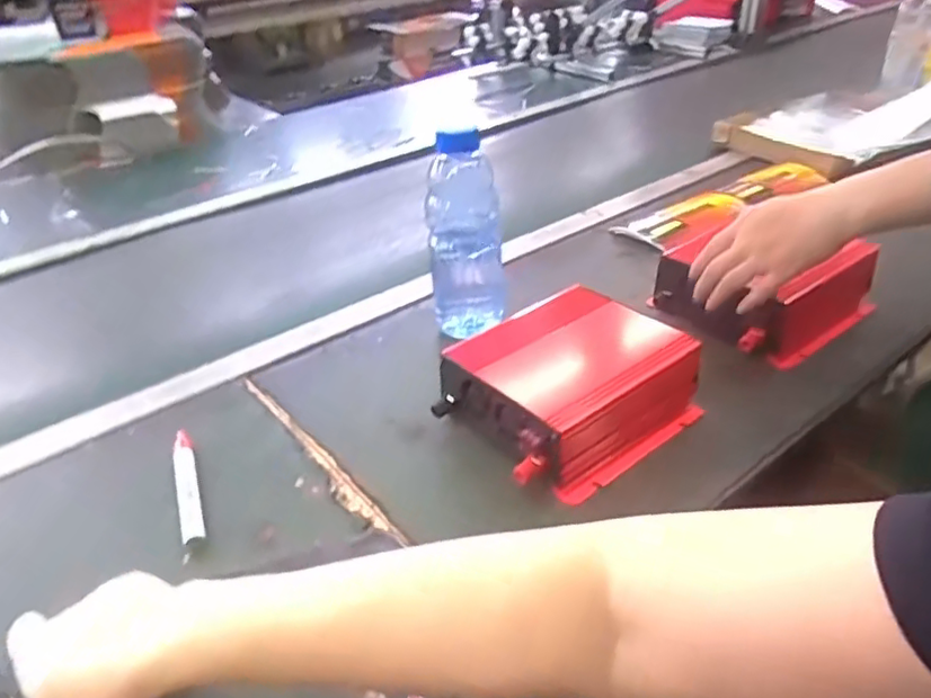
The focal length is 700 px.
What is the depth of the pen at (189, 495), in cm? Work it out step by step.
Edges: (178, 430), (195, 543)
Real size across the line of sight ≈ 9.0 cm
Size in the image = √((195 - 178)² + (543 - 430)²) = 114 px
Distance = focal length × real size / size in the image = 700 × 9.0 / 114 = 55.3 cm
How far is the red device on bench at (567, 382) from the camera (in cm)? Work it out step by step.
Edges: (514, 476), (700, 342)
Real size across the line of sight ≈ 19.9 cm
Size in the image = √((700 - 514)² + (476 - 342)²) = 229 px
Distance = focal length × real size / size in the image = 700 × 19.9 / 229 = 60.8 cm
